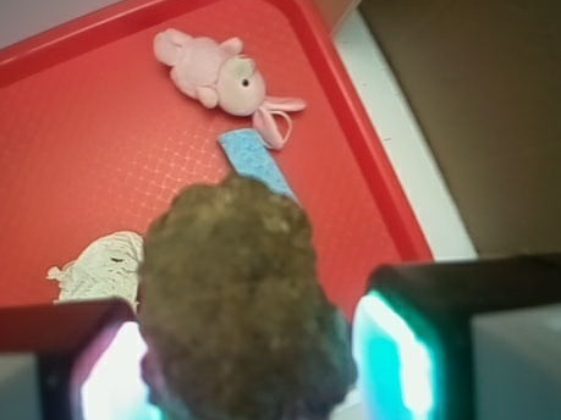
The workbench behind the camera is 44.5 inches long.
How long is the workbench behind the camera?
The workbench behind the camera is 44.5 inches long.
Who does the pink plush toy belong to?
Can't tell from the photo
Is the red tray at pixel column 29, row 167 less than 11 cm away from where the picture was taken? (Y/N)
N
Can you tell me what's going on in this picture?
A gripper holds a rough, brownish lump above a red tray where a pink plush toy, a blue piece and a cream-coloured item are lying.
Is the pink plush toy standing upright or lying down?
Lying down
